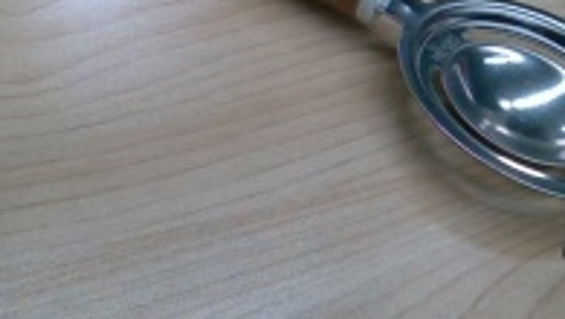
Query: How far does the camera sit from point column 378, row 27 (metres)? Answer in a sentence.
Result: Point column 378, row 27 is at a depth of 0.192 m.
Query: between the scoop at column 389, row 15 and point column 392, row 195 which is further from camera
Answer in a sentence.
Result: Between point column 392, row 195 and the scoop at column 389, row 15, the one that lies farther from the camera is the scoop at column 389, row 15.
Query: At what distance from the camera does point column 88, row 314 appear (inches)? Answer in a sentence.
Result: Seen from the camera, point column 88, row 314 lies at a depth of 4.5 in.
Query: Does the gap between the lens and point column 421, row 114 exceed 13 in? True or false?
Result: false
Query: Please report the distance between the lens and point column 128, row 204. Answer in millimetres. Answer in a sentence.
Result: Point column 128, row 204 is at a depth of 131 mm.
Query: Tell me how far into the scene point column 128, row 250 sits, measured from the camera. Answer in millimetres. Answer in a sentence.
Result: Point column 128, row 250 sits 125 mm from the camera.
